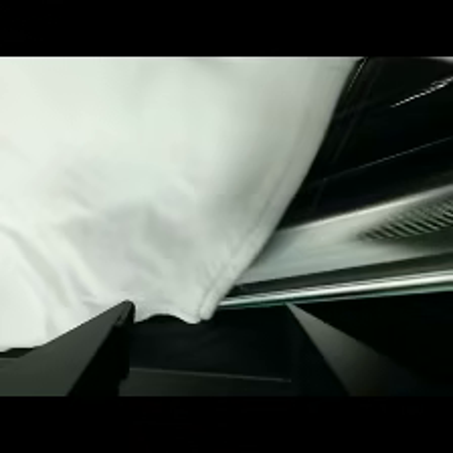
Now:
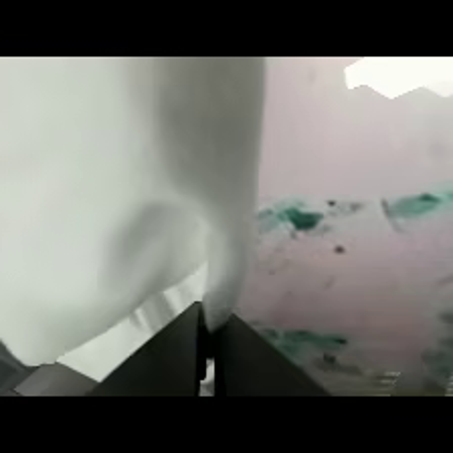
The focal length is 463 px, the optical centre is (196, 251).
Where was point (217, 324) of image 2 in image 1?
on the gripper
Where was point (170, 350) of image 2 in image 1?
on the gripper
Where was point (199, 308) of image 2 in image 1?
on the gripper
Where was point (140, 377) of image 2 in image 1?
on the gripper
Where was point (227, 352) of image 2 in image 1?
on the gripper
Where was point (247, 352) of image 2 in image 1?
on the gripper
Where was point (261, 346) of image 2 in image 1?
on the gripper
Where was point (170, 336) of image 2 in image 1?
on the gripper
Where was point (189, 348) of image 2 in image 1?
on the gripper
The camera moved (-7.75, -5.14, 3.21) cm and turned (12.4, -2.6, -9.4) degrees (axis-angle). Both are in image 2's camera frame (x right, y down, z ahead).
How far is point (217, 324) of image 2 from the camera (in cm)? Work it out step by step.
Same point in image 1: it moves with the camera, so can't triangulate
Depth by eye: about 14.4 cm
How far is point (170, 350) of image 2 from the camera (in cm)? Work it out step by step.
Same point in image 1: it moves with the camera, so can't triangulate
Depth by eye: about 12.1 cm
